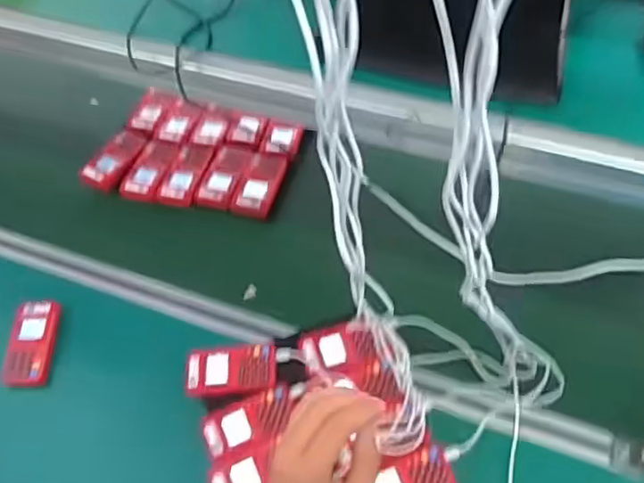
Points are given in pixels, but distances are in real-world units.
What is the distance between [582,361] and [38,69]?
1.923m

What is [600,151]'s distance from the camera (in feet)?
1.523

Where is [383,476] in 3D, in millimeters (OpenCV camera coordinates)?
(74, 280, 742)

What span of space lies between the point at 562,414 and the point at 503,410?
2.95 inches

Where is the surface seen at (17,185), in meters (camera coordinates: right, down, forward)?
(-1.064, -0.195, 2.170)

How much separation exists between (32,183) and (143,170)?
138.4cm

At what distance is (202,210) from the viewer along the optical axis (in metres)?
1.057

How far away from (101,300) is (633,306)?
2.599 feet

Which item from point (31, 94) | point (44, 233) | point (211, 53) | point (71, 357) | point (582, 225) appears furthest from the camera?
point (44, 233)

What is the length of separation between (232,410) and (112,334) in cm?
33.6

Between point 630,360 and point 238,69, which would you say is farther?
point 630,360

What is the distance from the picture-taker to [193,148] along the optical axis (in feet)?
3.573

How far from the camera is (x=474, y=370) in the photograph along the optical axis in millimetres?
834

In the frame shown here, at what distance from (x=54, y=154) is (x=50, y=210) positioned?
22.0 cm

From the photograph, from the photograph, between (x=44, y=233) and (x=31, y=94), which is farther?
(x=44, y=233)

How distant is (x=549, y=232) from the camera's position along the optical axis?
61.4 cm

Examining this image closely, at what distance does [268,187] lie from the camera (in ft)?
3.345

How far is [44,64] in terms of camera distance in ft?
6.777

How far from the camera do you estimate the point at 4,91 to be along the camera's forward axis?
1.954 meters

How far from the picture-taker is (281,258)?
3.520 ft

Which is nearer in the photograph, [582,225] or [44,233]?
[582,225]

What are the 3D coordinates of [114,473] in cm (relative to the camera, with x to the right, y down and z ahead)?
(-36.1, 40.5, 108.2)

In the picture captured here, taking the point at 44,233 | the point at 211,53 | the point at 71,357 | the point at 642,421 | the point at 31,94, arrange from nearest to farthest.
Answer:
the point at 211,53 < the point at 642,421 < the point at 71,357 < the point at 31,94 < the point at 44,233
